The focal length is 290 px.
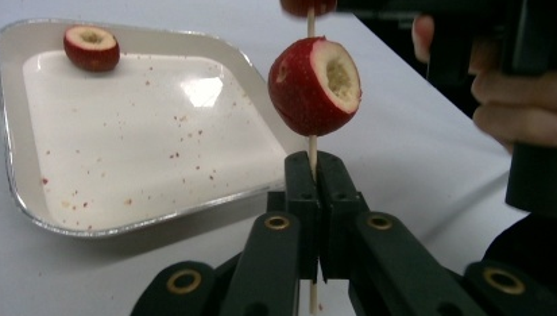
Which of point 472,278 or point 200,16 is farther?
point 200,16

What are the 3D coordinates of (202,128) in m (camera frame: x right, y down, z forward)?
(-0.049, -0.019, 0.189)

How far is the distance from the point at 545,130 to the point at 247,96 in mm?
179

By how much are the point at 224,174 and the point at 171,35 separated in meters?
0.124

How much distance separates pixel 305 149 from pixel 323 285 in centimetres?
8.8

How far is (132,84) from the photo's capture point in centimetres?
19.1

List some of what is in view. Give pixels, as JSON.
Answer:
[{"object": "thin wooden skewer", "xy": [312, 150]}]

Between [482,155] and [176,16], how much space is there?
365 millimetres

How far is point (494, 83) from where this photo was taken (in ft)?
0.418

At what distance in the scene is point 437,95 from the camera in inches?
16.54

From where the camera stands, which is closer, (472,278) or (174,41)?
(472,278)

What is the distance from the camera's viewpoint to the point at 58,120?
15.4 cm

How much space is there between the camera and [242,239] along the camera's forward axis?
0.153 metres

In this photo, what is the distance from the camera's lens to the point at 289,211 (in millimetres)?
77

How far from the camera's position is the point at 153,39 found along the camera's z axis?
21.5 cm

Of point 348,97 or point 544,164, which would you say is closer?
point 348,97

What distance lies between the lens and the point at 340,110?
84 mm

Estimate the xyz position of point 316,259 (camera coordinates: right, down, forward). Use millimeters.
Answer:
(10, 27, 78)
